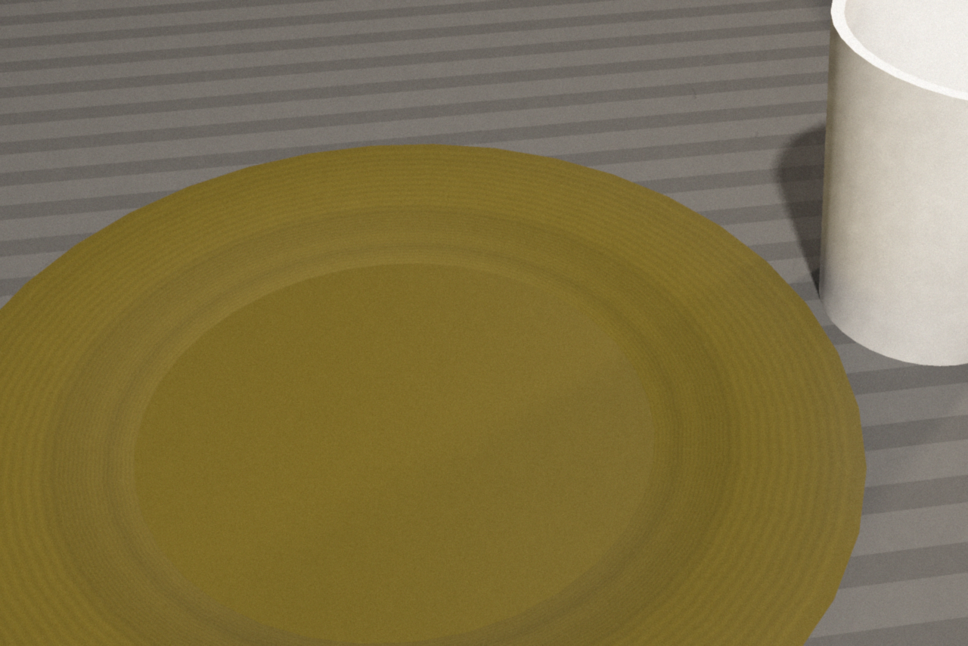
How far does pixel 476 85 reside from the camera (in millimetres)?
425

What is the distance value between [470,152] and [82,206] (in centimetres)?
12.2

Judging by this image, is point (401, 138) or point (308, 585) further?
point (401, 138)

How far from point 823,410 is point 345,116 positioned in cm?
20.3

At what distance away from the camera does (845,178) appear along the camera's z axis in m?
0.29

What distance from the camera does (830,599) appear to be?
241 mm

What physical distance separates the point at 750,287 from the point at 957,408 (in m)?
0.06

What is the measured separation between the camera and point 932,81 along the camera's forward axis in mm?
321

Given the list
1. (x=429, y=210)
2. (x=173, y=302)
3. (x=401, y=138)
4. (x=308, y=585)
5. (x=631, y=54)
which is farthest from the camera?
(x=631, y=54)

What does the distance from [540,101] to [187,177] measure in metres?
0.12

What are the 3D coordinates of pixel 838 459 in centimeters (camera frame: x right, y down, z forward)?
(8.0, 3.1, 27.0)

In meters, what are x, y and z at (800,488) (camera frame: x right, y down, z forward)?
(0.071, 0.037, 0.266)

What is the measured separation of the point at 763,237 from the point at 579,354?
3.16 inches

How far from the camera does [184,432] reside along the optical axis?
293 millimetres

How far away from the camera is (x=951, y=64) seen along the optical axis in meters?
0.32

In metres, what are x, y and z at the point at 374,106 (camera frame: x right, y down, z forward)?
(-0.038, -0.076, 0.416)

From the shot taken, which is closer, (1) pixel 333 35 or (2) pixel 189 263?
(2) pixel 189 263

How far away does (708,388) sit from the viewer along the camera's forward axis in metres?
0.29

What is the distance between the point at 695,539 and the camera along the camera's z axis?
0.849 ft

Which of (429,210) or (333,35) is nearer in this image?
(429,210)

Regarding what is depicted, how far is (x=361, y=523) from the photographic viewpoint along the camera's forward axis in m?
0.27

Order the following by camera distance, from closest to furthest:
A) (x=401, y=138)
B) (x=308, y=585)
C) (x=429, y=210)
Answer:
(x=308, y=585) < (x=429, y=210) < (x=401, y=138)

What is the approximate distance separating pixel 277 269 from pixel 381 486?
86 mm
